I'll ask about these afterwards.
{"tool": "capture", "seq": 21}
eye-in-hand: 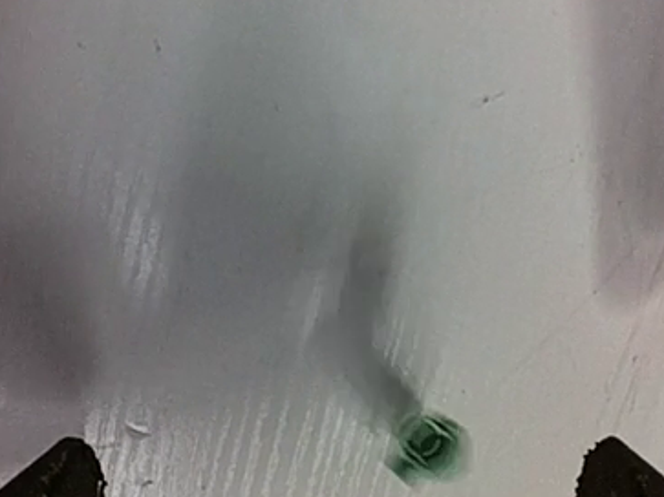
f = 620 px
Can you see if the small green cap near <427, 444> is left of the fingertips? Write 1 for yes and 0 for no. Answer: 0
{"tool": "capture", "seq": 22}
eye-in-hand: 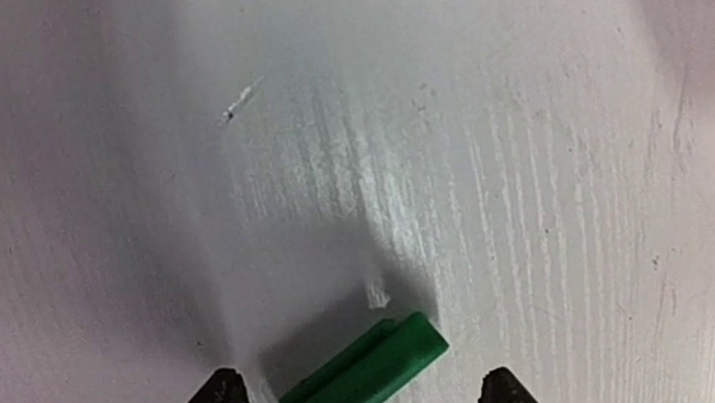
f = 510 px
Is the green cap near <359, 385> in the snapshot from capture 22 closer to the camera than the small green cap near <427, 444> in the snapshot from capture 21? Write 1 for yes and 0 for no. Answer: 1
